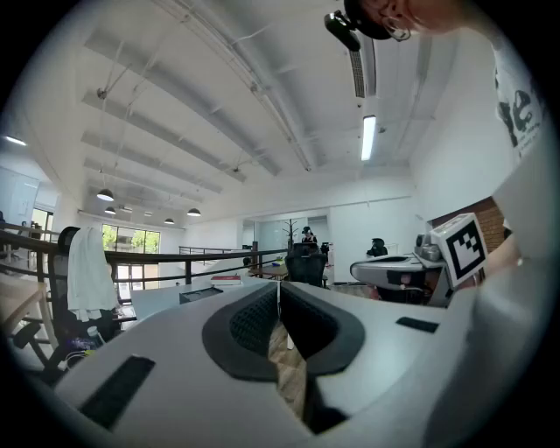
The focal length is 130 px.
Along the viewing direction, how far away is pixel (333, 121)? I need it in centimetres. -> 229.2cm
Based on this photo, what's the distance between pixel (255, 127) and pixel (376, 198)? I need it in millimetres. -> 3753mm
